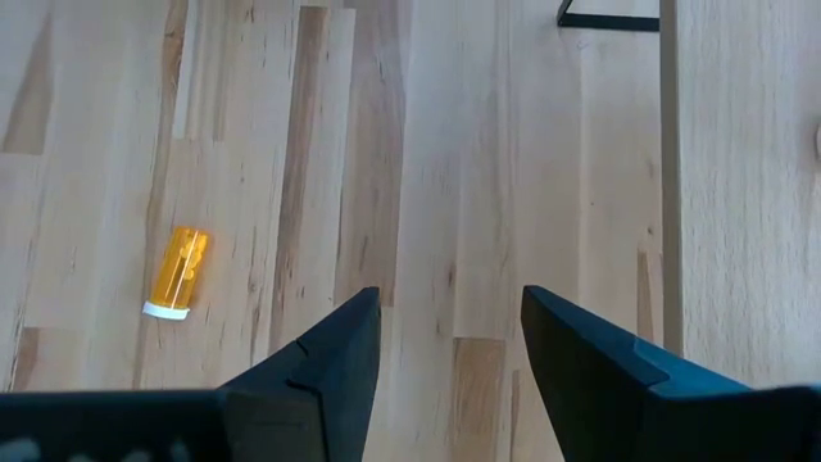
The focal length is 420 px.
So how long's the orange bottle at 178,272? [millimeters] around 63 mm
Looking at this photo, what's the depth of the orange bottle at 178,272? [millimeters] The orange bottle at 178,272 sits about 288 mm away.
